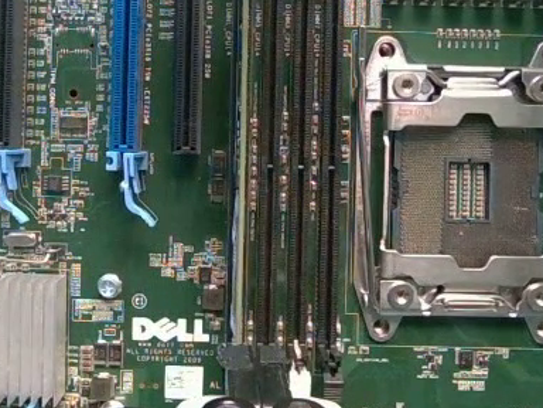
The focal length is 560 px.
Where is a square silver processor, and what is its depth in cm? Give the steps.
Position in the image: (477, 216)
Endpoints: (467, 316), (471, 68)
Apparent span = sqrt((471 - 467)^2 + (316 - 68)^2) = 248 px
Real span ≈ 8.3 cm
Depth = focal length * real span / apparent span = 560 * 8.3 / 248 = 18.7 cm
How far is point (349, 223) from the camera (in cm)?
18.9
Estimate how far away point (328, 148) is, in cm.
18.9
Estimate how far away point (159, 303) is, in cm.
19.1
